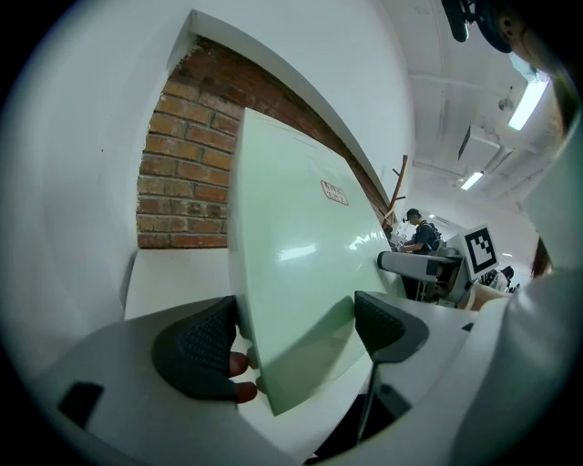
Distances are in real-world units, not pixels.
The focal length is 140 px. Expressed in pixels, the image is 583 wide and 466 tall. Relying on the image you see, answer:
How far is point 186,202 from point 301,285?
0.449 m

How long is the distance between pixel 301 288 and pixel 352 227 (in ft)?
0.279

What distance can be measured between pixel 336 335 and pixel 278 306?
5.4 centimetres

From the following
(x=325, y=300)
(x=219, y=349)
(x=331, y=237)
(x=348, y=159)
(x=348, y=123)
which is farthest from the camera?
(x=348, y=159)

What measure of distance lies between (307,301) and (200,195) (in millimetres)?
454

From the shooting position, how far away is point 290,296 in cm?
8.1

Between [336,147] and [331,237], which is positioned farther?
[336,147]

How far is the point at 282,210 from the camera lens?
0.343ft

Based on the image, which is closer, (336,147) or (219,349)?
(219,349)

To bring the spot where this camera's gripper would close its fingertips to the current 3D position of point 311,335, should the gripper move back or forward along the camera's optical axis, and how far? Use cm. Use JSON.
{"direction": "back", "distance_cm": 3.4}

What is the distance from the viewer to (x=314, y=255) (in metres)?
0.104

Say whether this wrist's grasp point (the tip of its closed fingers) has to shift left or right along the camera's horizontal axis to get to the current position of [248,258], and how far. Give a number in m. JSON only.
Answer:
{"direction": "left", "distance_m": 0.034}

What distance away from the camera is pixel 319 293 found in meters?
0.094

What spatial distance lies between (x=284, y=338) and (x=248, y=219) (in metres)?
0.077

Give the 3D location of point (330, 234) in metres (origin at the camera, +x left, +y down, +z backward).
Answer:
(-0.034, 0.004, -0.119)

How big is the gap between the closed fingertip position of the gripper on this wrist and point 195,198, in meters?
0.439

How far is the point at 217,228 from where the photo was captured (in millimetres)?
467

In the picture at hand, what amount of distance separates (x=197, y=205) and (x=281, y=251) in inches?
16.91

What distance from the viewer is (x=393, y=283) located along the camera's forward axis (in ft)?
0.455

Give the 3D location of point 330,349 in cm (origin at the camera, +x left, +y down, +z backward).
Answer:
(-2.7, 8.4, -7.7)

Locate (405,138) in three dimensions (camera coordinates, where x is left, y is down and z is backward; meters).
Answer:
(-1.526, -1.228, -1.331)

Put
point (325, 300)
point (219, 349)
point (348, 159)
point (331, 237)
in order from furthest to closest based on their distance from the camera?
point (348, 159), point (331, 237), point (325, 300), point (219, 349)

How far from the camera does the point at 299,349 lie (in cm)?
6.8

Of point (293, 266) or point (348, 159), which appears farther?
point (348, 159)

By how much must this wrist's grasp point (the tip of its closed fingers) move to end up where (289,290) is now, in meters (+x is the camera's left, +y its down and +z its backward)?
(0.010, -0.015, 0.027)

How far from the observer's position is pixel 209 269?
1.213ft

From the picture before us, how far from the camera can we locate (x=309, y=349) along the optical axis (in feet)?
0.231
